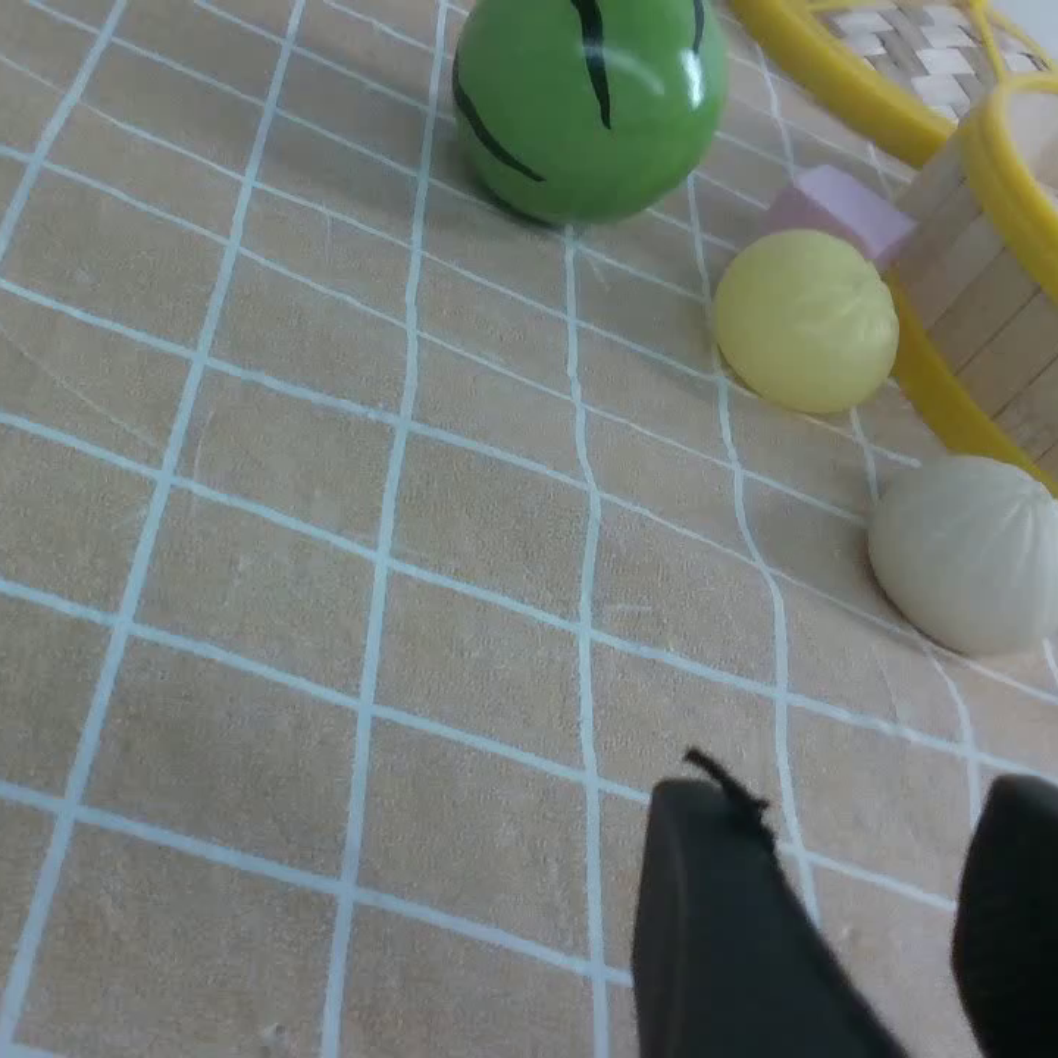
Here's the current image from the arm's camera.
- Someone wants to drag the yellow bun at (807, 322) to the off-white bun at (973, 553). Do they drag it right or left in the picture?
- right
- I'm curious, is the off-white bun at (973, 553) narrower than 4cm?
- no
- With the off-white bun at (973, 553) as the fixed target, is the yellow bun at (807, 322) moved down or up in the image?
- down
